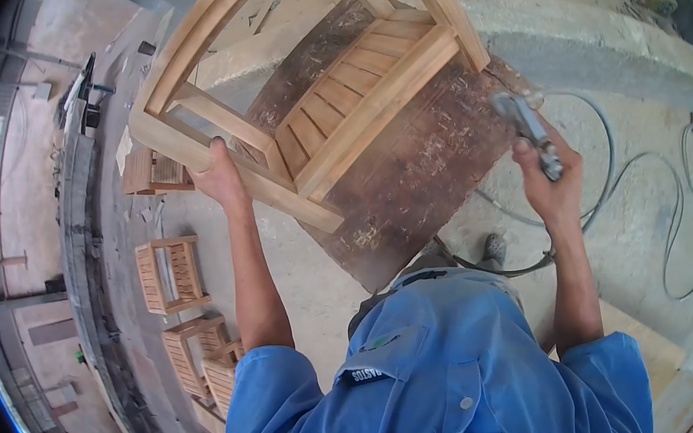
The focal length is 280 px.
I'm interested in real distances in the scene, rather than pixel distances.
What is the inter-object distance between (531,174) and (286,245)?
1428mm

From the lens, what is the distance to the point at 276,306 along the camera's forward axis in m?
0.371

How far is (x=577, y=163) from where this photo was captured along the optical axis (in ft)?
0.648

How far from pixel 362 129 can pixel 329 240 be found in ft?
1.234

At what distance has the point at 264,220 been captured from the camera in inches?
62.29

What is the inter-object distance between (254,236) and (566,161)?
1.349 feet

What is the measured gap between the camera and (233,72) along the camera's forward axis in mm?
1096

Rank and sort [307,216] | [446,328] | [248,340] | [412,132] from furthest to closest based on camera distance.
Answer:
[412,132] > [307,216] > [248,340] > [446,328]

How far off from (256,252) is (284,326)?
0.114 meters

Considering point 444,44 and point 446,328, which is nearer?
point 446,328

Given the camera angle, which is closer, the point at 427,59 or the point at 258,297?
the point at 258,297

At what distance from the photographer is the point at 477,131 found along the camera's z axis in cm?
60.0

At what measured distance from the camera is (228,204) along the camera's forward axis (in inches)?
14.87

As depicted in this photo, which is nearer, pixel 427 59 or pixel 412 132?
pixel 427 59

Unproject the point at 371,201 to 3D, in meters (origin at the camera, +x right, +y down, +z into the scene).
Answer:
(0.065, -0.038, 0.720)

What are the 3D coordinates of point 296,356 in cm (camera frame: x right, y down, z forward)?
(-6.7, 17.6, 31.3)

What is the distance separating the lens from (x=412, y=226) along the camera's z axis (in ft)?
2.219

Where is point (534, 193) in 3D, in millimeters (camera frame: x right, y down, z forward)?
(185, -23, 225)

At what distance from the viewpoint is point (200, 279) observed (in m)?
1.790

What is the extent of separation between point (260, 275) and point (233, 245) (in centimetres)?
6.0

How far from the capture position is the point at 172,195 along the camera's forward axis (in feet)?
6.514

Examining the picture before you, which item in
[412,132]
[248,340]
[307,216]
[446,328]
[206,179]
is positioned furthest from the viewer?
[412,132]

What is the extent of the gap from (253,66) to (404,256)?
1.030 metres
